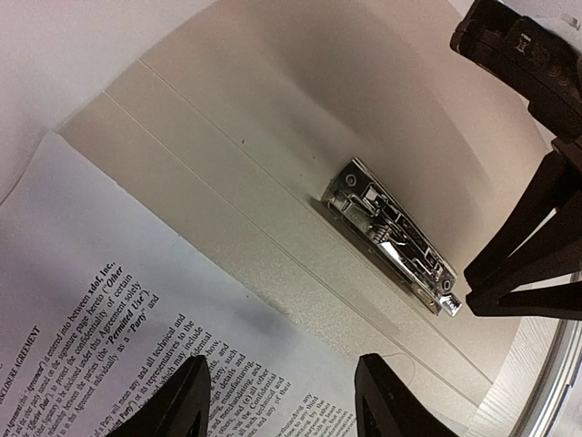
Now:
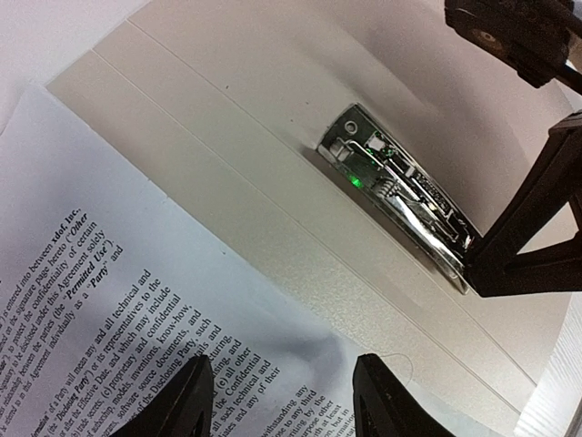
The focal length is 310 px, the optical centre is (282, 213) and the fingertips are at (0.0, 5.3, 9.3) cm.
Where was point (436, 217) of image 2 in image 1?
[417, 255]
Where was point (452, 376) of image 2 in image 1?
[421, 379]
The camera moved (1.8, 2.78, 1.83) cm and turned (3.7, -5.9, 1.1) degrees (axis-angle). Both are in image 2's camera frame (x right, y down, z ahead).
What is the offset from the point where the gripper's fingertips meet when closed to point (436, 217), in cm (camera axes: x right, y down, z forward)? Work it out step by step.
Match in image 1: (417, 255)
Lens distortion: noticeable, but triangulation still works here
With the camera's turn undone = (417, 255) rotated by (-3.7, 5.9, -1.1) degrees = (460, 275)
Parallax in y = 275 - 217 = 58 px
Pixels from centre = 275 - 213 = 62 px
Depth = (focal length × move down - pixels from centre × move ahead) / parallax = (310 × 2.78 - 62 × 1.83) / 58 = (861.8 - 113.46) / 58 = 748.34 / 58 = 12.9 cm
Right of the camera ≈ 7.0 cm
Down from the camera ≈ 0.2 cm
Offset = (right, down, depth) - fingertips = (7.0, 0.2, 12.9) - (0.0, 5.3, 9.3) = (7.0, -5.1, 3.6) cm
Between the fingers? no
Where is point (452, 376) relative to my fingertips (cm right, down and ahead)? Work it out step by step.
Match in image 1: (421, 379)
Lens distortion: too large to triangulate
Estimated depth ≈ 11.6 cm
Right of the camera ≈ 8.0 cm
Down from the camera ≈ 7.6 cm
Offset = (right, down, depth) - fingertips = (8.0, 7.6, 11.6) - (0.0, 5.3, 9.3) = (8.0, 2.3, 2.3) cm
Between the fingers? no
